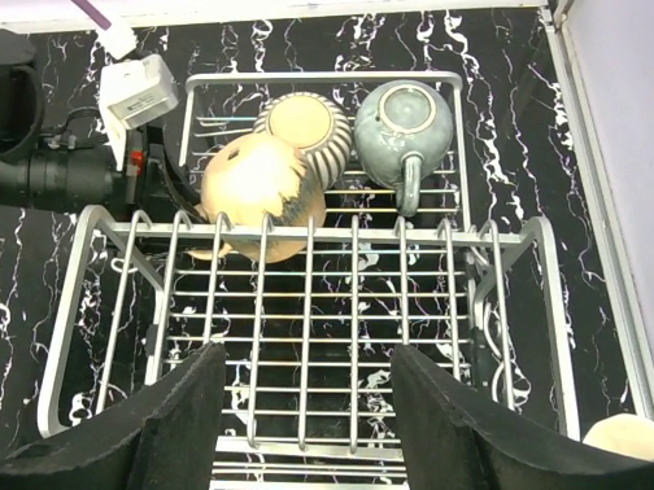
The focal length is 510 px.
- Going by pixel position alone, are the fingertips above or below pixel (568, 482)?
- In the photo, the fingertips are above pixel (568, 482).
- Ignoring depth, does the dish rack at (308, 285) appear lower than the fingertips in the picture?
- No.
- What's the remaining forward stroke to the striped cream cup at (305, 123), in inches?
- Roughly 13.9in.
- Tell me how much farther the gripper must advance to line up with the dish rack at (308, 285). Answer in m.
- It's 0.198m.
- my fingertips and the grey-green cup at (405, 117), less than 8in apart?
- No.
